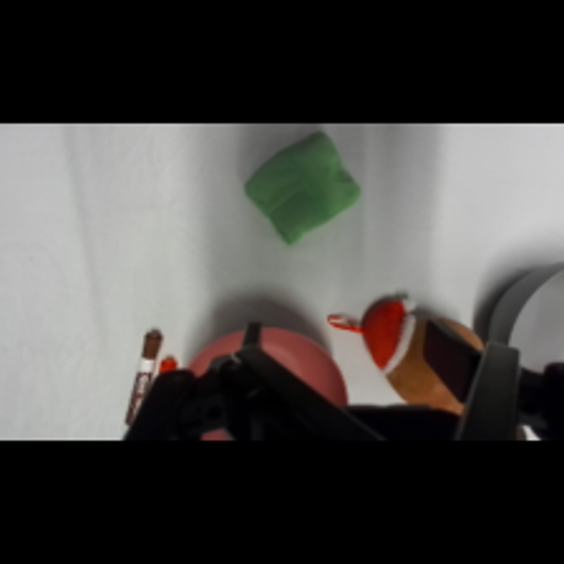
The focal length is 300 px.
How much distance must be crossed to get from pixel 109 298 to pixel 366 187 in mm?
306

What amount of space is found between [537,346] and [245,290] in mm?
367

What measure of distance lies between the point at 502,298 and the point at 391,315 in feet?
0.439

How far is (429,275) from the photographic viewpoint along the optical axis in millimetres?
354

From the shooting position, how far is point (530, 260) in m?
0.358

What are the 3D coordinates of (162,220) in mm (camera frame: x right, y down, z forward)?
(-128, -70, 323)

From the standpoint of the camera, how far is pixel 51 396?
0.352 metres

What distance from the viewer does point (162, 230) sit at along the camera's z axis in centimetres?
32.5

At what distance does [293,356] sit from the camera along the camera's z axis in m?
0.356

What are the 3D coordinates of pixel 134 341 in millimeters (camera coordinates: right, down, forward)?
(-169, 63, 346)

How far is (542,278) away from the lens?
306 mm

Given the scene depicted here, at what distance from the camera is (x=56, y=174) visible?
1.010 feet

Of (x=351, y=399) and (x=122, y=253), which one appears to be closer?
(x=122, y=253)

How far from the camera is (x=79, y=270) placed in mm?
327

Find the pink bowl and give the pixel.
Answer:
(288, 363)

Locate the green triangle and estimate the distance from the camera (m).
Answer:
(303, 187), 0.285 m

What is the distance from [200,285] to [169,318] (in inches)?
2.03

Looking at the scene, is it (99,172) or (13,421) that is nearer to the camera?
(99,172)
